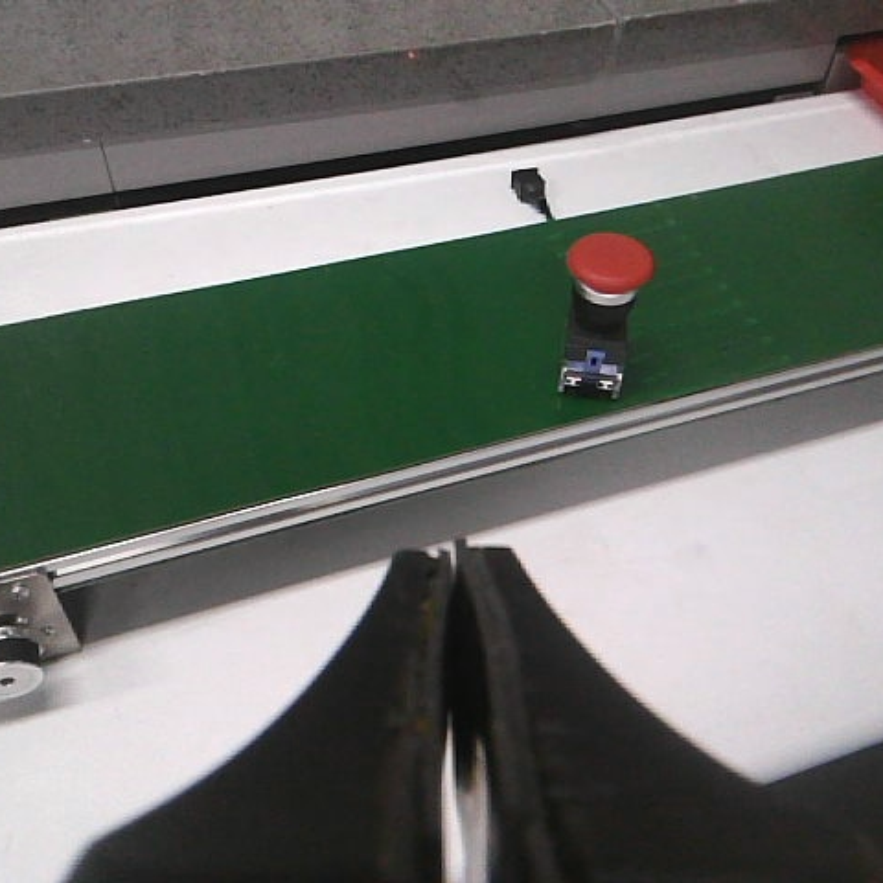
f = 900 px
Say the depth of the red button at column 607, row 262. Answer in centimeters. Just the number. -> 40.2
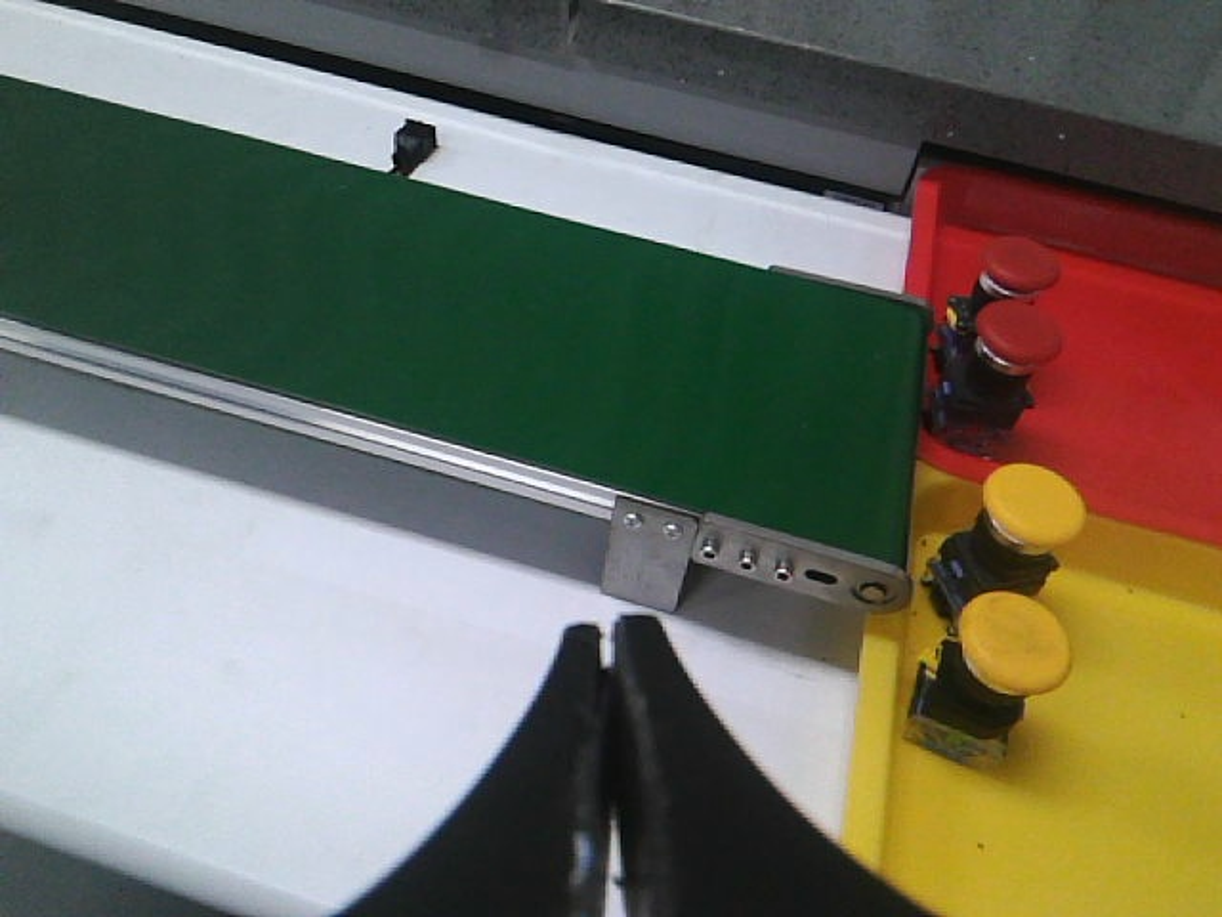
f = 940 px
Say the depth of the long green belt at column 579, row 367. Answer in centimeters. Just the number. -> 39.3
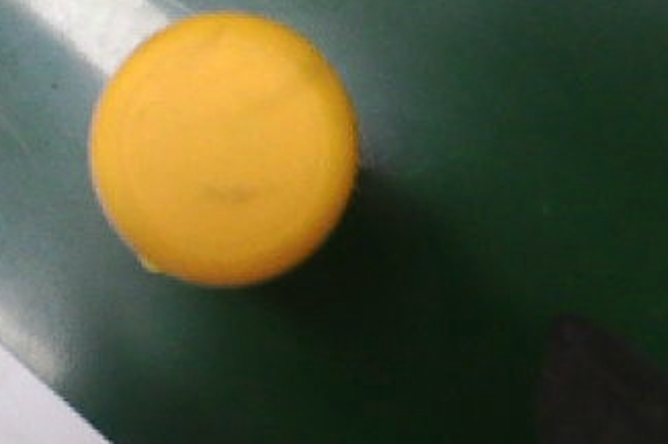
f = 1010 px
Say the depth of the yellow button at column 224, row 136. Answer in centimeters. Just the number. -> 12.7
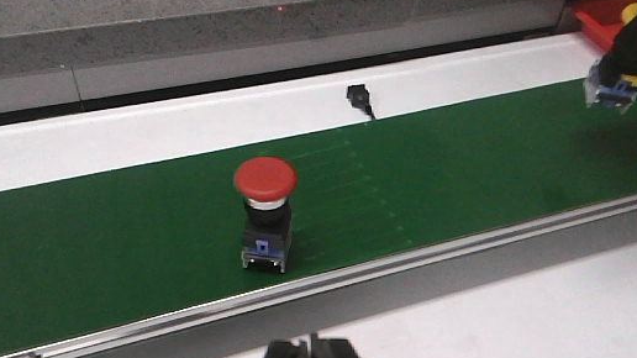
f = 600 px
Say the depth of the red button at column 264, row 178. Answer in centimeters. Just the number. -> 35.9
